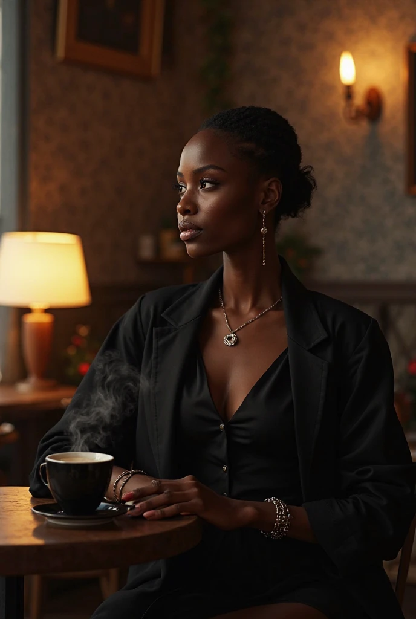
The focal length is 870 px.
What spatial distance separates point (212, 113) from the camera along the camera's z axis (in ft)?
18.6

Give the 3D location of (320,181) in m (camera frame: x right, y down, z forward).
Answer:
(0.69, -0.78, 5.31)

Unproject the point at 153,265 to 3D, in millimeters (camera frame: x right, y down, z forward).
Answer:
(-351, -285, 5547)

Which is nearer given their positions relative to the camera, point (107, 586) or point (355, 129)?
point (107, 586)

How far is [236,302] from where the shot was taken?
6.34 feet

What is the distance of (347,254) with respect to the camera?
5.26m

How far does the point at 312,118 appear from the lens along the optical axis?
5.34 meters

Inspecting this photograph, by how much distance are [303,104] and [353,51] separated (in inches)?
17.4

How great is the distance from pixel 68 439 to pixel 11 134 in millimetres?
3162

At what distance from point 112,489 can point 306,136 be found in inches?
160

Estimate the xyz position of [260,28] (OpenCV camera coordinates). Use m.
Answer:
(0.33, -1.80, 5.54)

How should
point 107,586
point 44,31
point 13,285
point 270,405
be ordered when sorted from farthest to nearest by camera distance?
point 44,31, point 13,285, point 107,586, point 270,405

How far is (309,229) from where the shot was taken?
5375 mm

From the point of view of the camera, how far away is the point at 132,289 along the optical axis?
532cm

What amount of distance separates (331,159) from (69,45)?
5.52 ft

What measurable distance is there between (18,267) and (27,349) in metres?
0.46

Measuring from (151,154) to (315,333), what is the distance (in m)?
3.88

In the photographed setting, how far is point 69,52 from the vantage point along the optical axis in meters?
4.77

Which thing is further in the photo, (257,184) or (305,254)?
(305,254)

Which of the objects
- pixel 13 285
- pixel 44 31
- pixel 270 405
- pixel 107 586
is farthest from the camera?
pixel 44 31

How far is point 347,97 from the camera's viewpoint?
5023 mm

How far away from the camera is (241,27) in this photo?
5.62 m

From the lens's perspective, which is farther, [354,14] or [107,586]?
[354,14]
